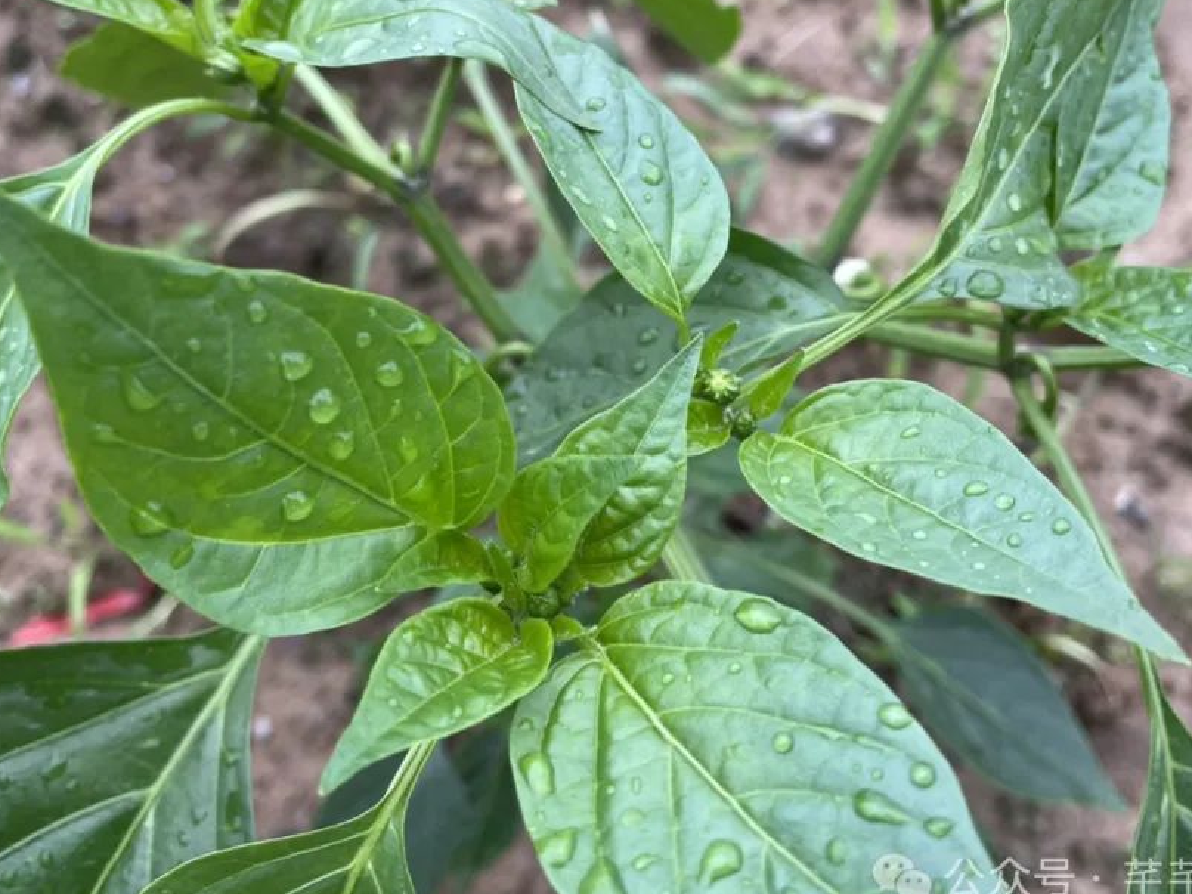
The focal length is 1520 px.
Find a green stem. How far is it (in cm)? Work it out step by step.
Position in the image: (882, 149)
Endpoints: (821, 265), (944, 30)
Size in the image = √((944 - 821)² + (265 - 30)²) = 265 px
True size ≈ 5.9 cm
Distance = focal length × true size / size in the image = 1520 × 5.9 / 265 = 33.8 cm
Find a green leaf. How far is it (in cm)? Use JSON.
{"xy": [257, 426], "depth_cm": 21.4}
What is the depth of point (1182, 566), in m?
0.418
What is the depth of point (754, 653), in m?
0.221
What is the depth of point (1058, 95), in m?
0.261
